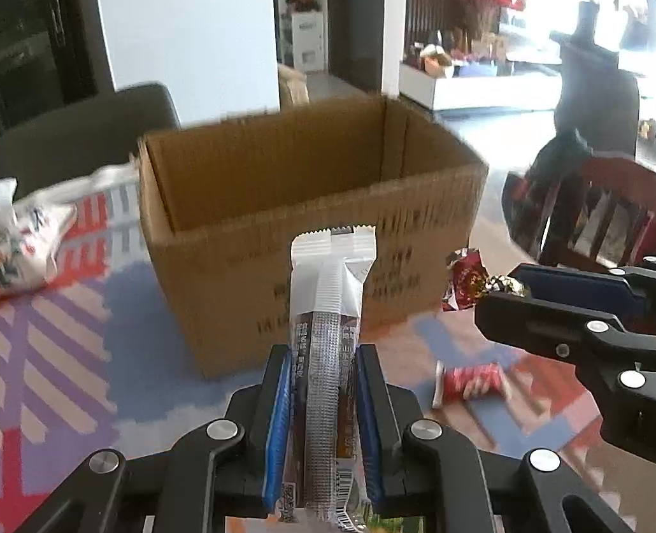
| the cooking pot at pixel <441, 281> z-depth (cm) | not in the image |
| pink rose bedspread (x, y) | can't see any pink rose bedspread |
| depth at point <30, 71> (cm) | 97.1 |
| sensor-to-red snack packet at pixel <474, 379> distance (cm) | 27.8 |
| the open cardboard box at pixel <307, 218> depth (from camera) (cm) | 22.0 |
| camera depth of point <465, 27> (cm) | 222.2 |
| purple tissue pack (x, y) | no purple tissue pack visible |
